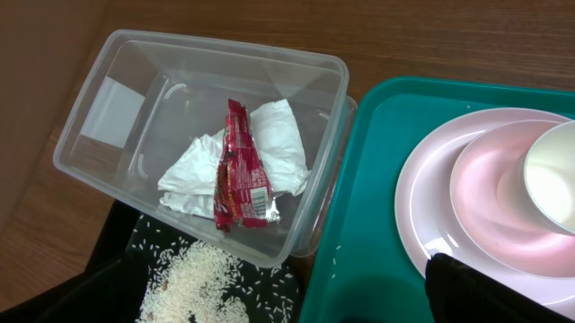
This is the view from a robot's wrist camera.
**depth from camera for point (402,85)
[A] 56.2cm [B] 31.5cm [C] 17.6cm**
B

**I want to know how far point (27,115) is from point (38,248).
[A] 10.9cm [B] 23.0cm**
B

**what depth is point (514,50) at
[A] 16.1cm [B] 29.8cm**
B

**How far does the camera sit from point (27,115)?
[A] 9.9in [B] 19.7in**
B

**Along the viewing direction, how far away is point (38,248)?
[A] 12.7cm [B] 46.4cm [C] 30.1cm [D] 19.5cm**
B

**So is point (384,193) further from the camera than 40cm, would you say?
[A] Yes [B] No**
B

